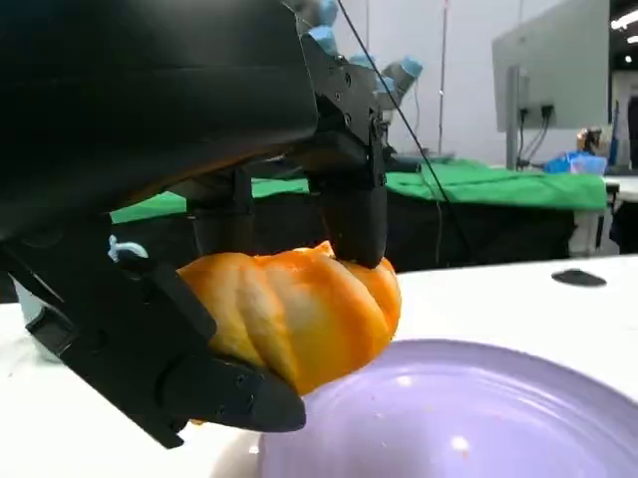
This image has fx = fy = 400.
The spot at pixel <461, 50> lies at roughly 76.6 inches from the camera.
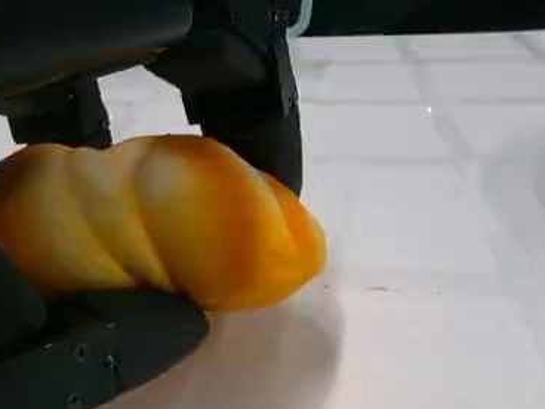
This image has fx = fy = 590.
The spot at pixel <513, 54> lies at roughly 18.0 inches from the camera.
